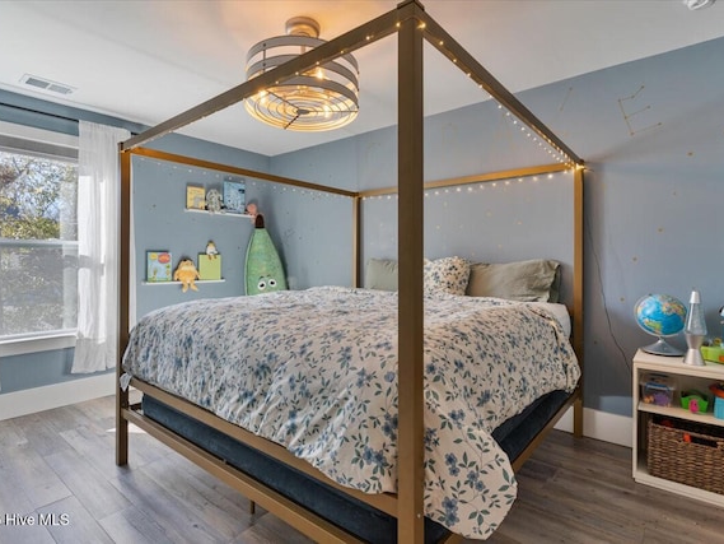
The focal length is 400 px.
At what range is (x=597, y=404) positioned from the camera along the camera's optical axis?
2.46 m

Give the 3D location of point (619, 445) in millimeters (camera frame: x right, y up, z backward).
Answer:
(1509, -1015, -2341)

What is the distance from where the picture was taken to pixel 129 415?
2028 mm

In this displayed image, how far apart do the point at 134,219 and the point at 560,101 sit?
3406 mm

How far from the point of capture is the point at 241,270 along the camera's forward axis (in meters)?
4.24

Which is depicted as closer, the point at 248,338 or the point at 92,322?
the point at 248,338

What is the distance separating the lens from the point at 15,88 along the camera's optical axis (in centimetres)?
275

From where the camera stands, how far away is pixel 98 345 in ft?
10.2

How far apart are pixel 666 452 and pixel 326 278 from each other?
113 inches

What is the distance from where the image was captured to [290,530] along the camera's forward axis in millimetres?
1584

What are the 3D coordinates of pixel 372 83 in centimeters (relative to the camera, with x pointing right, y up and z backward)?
(7, 123, -260)

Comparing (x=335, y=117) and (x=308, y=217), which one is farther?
(x=308, y=217)

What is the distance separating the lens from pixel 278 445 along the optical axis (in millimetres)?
1289

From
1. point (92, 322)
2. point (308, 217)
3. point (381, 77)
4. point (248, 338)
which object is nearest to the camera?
point (248, 338)

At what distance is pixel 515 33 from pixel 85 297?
134 inches

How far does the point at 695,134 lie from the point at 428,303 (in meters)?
1.72

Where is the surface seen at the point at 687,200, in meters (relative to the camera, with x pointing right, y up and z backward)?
(1.78, 0.39, -2.18)

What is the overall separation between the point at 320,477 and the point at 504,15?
6.96 feet

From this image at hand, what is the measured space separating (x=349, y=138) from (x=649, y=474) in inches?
129

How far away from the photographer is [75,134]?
121 inches

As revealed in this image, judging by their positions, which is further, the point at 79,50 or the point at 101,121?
the point at 101,121

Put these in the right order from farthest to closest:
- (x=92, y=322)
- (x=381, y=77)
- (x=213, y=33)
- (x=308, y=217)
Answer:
(x=308, y=217) > (x=92, y=322) > (x=381, y=77) > (x=213, y=33)

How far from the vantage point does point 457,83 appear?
2632 millimetres
